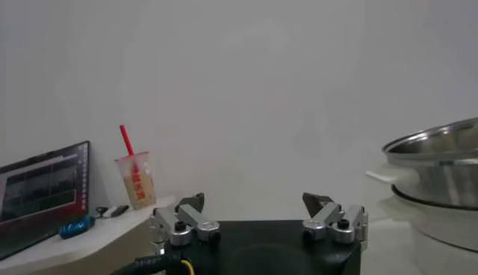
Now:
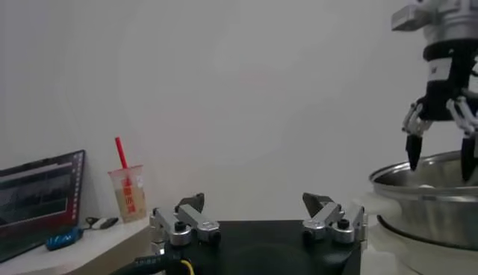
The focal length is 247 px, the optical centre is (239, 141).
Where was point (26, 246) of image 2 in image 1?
[40, 236]
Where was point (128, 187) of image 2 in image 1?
[136, 174]
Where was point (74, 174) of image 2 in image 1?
[80, 165]
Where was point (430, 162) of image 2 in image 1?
[445, 132]
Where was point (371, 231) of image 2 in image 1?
[387, 203]
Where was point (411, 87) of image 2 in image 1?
[419, 58]
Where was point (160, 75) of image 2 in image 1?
[160, 60]
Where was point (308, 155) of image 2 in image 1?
[315, 133]
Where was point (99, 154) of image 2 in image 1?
[104, 144]
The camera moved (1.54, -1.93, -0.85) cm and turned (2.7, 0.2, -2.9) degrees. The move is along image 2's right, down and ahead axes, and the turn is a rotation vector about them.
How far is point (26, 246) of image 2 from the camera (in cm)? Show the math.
Same point in image 1: (40, 236)
Lens distortion: small
Corrected for the turn = (40, 236) rotated by (-2.7, -0.2, 2.9) degrees = (30, 239)
Shift in y = 239 − 246 = -7 px, too small to triangulate
Estimated depth ≈ 57.7 cm
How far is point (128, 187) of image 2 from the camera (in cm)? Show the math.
Same point in image 1: (136, 174)
Lens distortion: small
Corrected for the turn = (136, 174) rotated by (-2.7, -0.2, 2.9) degrees = (132, 181)
Shift in y = 181 − 187 = -6 px, too small to triangulate
Estimated depth ≈ 65.1 cm
